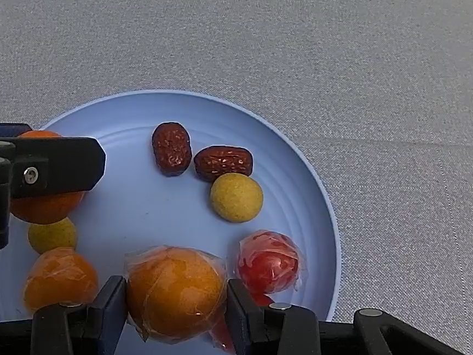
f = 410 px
- To tow the orange fruit at (63, 278) farther from the red fruit at (269, 258), which way should the robot drag it, right or left?
- left
- Which vertical rule-of-thirds line is the blue plate at (139, 208) farther from: left or right?
- right
